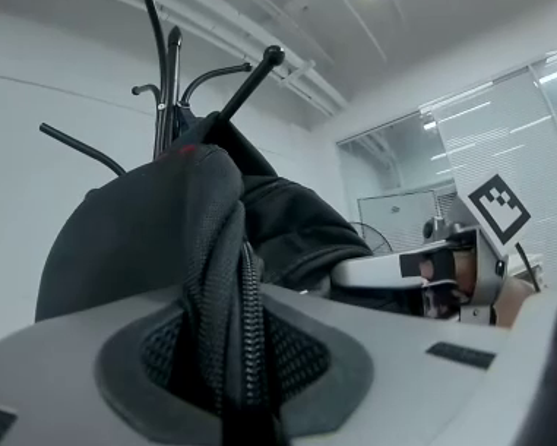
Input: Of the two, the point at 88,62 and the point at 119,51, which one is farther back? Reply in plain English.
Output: I'd go with the point at 119,51.
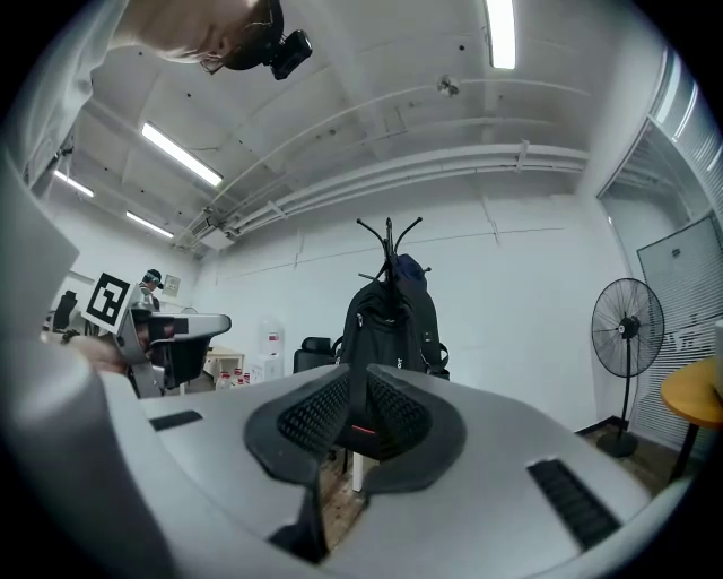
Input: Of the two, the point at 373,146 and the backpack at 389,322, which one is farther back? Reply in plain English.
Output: I'd go with the point at 373,146.
